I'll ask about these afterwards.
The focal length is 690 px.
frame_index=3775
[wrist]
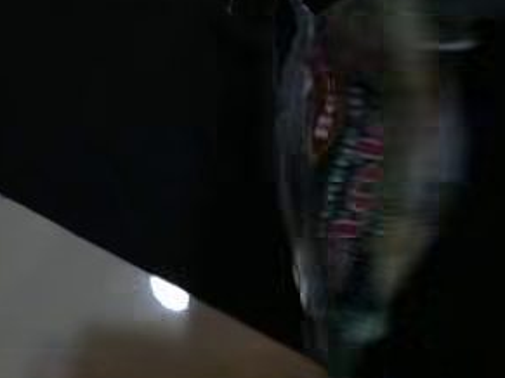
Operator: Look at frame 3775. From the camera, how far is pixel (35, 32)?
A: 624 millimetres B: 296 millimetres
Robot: A
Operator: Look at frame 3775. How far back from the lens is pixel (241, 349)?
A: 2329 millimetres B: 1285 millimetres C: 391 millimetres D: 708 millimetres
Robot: D
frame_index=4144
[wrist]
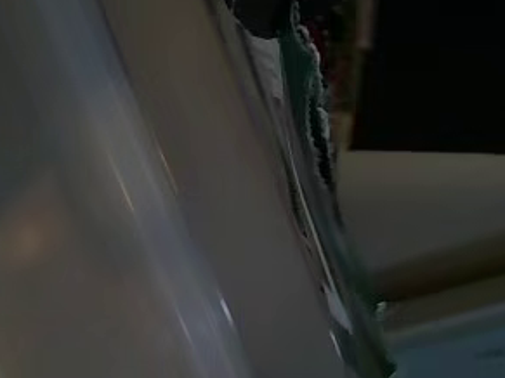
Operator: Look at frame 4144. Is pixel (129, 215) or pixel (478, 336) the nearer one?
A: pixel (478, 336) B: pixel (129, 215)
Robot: B
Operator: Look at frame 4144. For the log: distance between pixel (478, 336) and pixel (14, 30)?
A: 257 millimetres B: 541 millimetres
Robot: B
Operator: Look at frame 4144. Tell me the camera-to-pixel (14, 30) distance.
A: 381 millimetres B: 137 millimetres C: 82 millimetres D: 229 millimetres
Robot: A
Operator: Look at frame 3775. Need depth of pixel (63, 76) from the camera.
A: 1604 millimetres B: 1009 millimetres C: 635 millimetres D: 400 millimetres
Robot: C
